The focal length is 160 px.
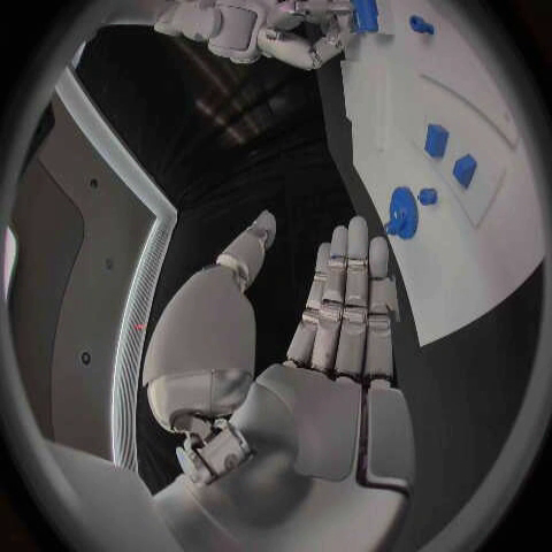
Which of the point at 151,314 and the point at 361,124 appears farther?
the point at 151,314

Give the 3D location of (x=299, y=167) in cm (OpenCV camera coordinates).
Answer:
(12.8, -53.1, 86.1)

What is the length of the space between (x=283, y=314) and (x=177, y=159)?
1221mm

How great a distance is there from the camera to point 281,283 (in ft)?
2.282

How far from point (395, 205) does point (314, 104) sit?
0.920 m

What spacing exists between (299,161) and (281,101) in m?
0.328

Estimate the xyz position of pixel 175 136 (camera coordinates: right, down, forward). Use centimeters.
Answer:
(-73.7, -80.6, 80.7)

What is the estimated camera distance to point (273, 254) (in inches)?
29.68

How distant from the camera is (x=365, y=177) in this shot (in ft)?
0.953

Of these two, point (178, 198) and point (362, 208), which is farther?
point (178, 198)

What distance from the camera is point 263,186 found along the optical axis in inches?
36.52

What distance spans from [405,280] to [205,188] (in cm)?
140.3

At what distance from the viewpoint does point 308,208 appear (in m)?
0.751

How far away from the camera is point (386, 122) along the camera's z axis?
0.145 metres

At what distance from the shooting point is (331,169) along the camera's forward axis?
0.766 meters

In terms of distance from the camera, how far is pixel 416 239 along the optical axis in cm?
15.7

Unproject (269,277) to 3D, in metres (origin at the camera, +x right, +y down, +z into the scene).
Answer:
(-0.040, 0.003, 0.726)

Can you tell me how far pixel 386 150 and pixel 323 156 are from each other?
30.56 inches

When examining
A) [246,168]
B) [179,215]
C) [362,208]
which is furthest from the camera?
[179,215]

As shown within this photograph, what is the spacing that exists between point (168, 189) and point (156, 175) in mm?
155

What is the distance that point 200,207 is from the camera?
1179 millimetres

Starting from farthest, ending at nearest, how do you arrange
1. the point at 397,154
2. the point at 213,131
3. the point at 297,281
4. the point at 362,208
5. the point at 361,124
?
the point at 213,131, the point at 297,281, the point at 362,208, the point at 361,124, the point at 397,154

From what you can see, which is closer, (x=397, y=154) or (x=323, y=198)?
(x=397, y=154)
